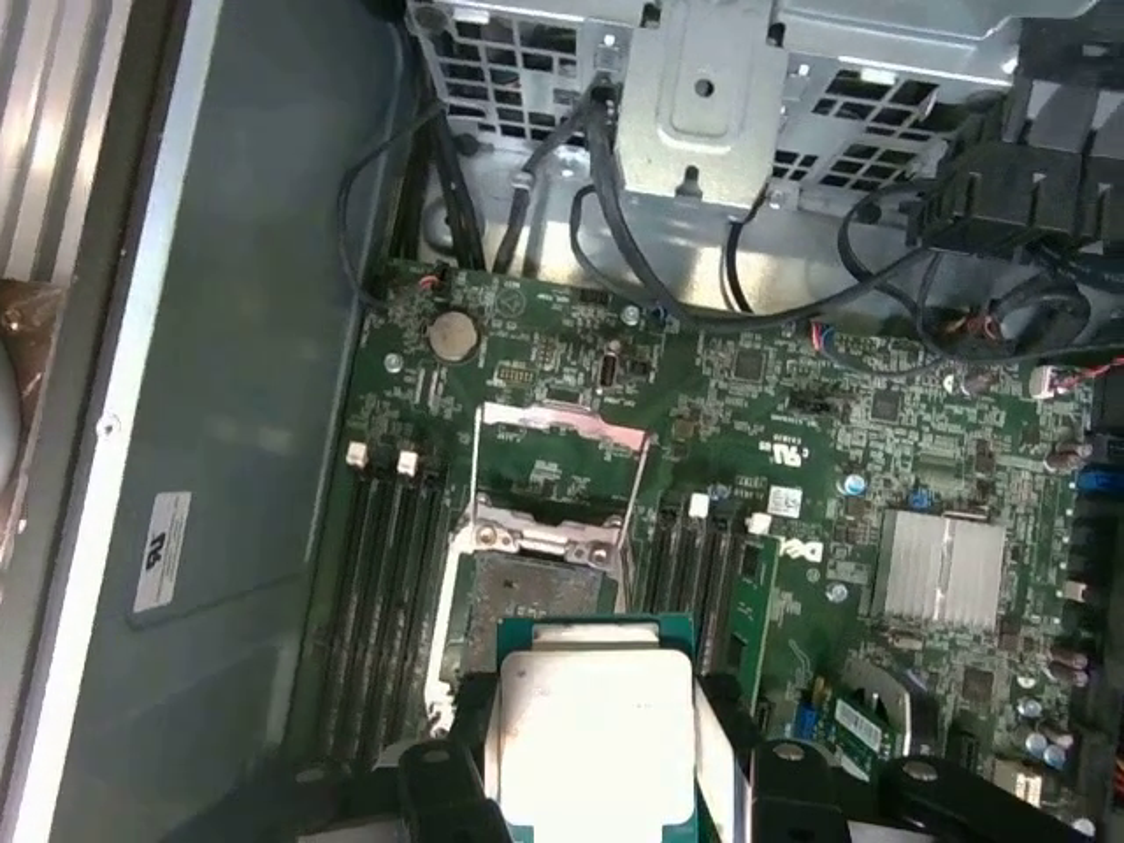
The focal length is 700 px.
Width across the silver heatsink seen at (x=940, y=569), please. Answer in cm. 4.6 centimeters
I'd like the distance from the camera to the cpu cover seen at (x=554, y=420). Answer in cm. 28.8 centimeters
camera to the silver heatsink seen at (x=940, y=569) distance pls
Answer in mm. 270 millimeters
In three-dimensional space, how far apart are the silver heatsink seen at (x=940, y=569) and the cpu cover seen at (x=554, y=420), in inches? 6.4 inches
